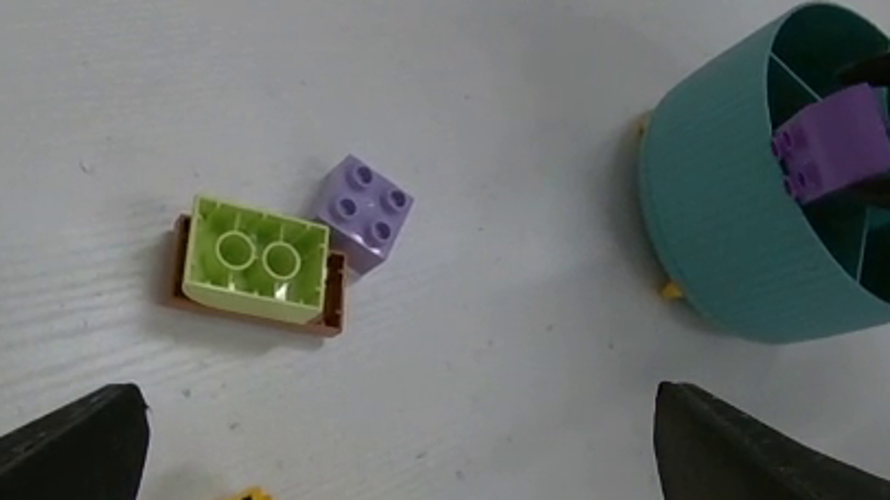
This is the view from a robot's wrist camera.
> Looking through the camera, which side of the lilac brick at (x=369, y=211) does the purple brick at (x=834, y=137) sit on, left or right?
right
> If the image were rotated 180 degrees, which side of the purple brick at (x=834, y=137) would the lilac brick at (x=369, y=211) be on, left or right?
right
